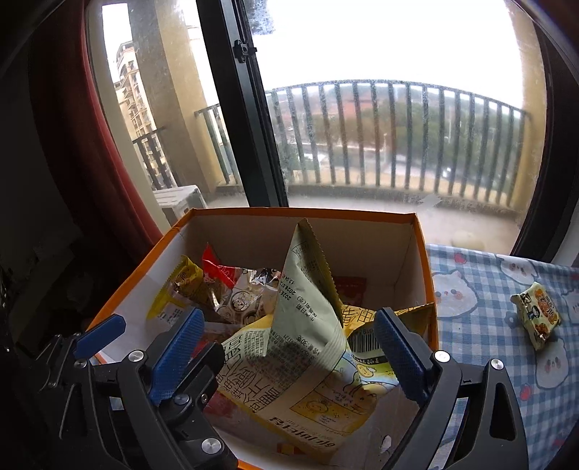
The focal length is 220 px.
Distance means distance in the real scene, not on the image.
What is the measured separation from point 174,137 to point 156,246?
230.5 cm

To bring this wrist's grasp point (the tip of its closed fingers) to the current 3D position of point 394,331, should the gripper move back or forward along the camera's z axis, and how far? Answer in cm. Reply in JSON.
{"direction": "back", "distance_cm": 4.4}

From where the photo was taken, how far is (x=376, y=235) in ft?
0.725

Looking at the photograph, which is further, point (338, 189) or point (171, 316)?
point (338, 189)

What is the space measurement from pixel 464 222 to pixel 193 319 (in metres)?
0.618

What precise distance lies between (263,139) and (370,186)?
0.923 feet

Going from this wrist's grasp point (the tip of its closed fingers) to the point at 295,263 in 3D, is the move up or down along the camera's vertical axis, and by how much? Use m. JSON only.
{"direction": "up", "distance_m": 0.027}

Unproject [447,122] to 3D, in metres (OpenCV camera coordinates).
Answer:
(0.333, -0.263, 0.321)

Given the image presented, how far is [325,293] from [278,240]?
0.468ft

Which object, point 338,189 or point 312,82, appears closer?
point 312,82

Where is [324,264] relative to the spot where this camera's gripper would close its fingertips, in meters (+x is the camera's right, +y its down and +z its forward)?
(0.023, -0.026, 0.019)

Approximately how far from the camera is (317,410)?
0.105 m

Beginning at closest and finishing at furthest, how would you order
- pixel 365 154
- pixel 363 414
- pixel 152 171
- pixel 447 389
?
pixel 447 389, pixel 363 414, pixel 365 154, pixel 152 171

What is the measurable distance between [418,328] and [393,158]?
43.3cm

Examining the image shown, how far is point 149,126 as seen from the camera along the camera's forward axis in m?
1.849

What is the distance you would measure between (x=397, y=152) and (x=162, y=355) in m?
0.524

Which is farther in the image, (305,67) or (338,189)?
(338,189)

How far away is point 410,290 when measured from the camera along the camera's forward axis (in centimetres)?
19.1

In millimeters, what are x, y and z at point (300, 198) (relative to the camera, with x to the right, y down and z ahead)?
(34, -137, 608)

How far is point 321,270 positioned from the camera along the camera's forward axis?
0.481 ft

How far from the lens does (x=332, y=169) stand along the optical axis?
1.693 ft

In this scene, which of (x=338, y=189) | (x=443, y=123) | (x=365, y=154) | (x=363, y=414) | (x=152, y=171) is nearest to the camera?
(x=363, y=414)

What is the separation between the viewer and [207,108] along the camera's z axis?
1.877m

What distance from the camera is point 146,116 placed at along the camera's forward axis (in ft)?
5.794

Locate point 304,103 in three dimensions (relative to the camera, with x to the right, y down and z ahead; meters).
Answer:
(0.036, -0.322, 0.424)

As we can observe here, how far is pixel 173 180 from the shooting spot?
222.1cm

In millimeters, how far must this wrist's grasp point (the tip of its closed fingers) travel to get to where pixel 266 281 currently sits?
88
